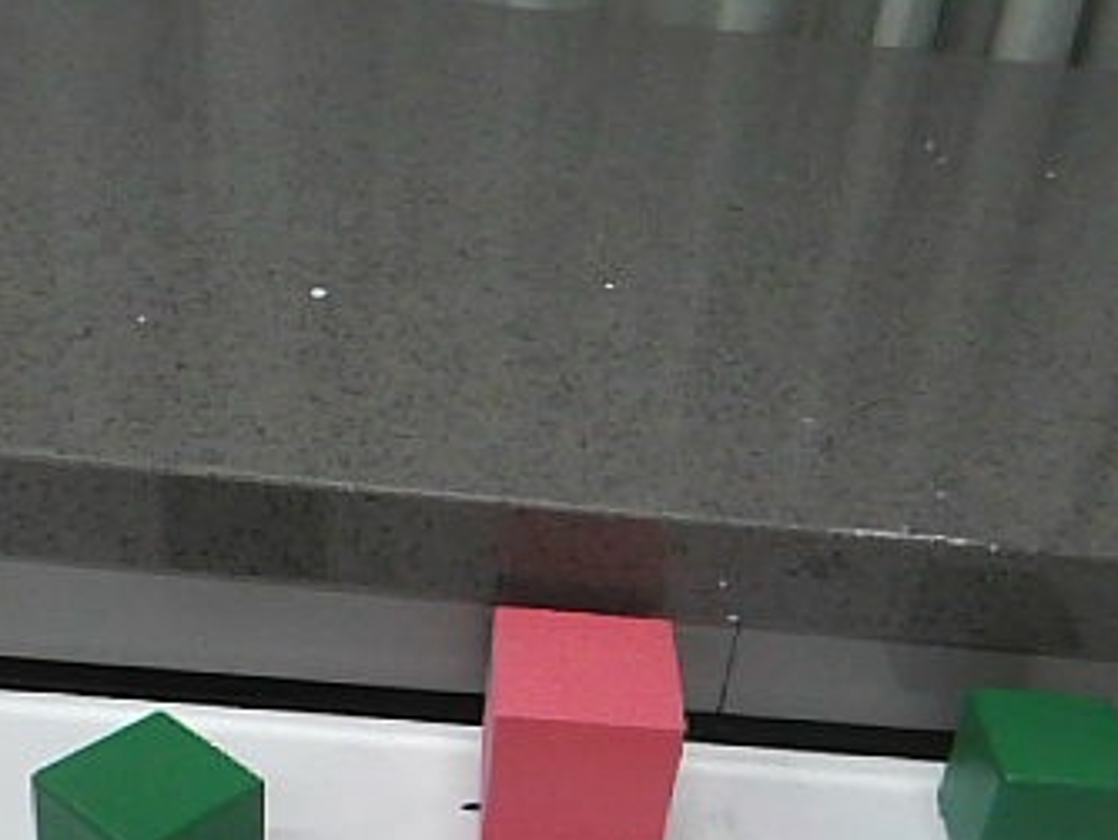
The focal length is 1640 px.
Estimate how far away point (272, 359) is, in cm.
60.0
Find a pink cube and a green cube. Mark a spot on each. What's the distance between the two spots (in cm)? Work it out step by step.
Pink cube: pixel (580, 764), depth ≈ 50.7 cm
Green cube: pixel (148, 818), depth ≈ 46.1 cm
Offset in the image plane ≈ 12.4 cm
Depth offset = 50.7 − 46.1 = 4.6 cm
Total distance = √(offset in the image plane² + depth offset²) = √(12.4² + 4.6²) = 13.2 cm
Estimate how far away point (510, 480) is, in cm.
54.4
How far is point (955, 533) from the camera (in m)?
0.55
